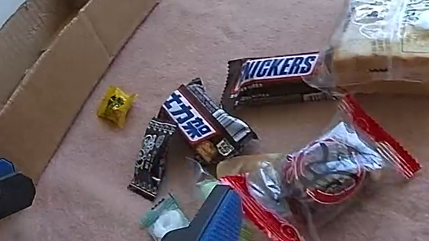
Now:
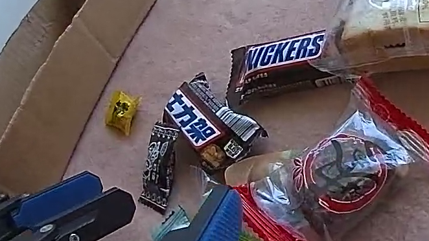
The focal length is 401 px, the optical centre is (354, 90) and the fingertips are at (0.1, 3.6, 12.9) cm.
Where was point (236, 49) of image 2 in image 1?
[233, 60]
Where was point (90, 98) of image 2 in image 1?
[84, 89]
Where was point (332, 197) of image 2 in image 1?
[318, 189]
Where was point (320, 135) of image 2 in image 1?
[306, 140]
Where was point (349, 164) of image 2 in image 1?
[333, 163]
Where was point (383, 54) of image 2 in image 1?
[367, 76]
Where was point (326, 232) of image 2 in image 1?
[309, 219]
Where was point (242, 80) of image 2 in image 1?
[237, 88]
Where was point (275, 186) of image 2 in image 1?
[267, 177]
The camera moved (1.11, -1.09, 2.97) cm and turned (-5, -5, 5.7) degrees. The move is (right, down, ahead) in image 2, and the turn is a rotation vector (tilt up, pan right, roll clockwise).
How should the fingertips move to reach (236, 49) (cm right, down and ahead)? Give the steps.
Same point in image 1: (233, 60)
Lens distortion: small
With the camera's turn undone = (233, 60) rotated by (5, 5, -5.7) degrees = (265, 36)
Shift in x = 265 - 236 = 29 px
Pixels from centre = 265 - 354 = -89 px
Depth = (focal length * move right - pixels from centre * move ahead) / shift = (401 * 1.11 - (-89) * 2.97) / 29 = (445.11 - (-264.33)) / 29 = 709.44 / 29 = 24.5 cm
Right of the camera: about -7.4 cm
Down from the camera: about -2.6 cm
From the fingertips = (right, down, depth) - fingertips = (-7.4, -2.6, 24.5) - (0.1, 3.6, 12.9) = (-7.5, -6.2, 11.6) cm
Is that point where the fingertips would close? no
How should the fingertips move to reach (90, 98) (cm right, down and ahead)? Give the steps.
Same point in image 1: (84, 89)
Lens distortion: noticeable, but triangulation still works here
With the camera's turn undone = (84, 89) rotated by (5, 5, -5.7) degrees = (131, 79)
Shift in x = 131 - 90 = 41 px
Pixels from centre = 131 - 354 = -223 px
Depth = (focal length * move right - pixels from centre * move ahead) / shift = (401 * 1.11 - (-223) * 2.97) / 41 = (445.11 - (-662.31)) / 41 = 1107.42 / 41 = 27.0 cm
Right of the camera: about -21.1 cm
Down from the camera: about 0.6 cm
From the fingertips = (right, down, depth) - fingertips = (-21.1, 0.6, 27.0) - (0.1, 3.6, 12.9) = (-21.2, -3.0, 14.1) cm
Is that point where the fingertips would close? no
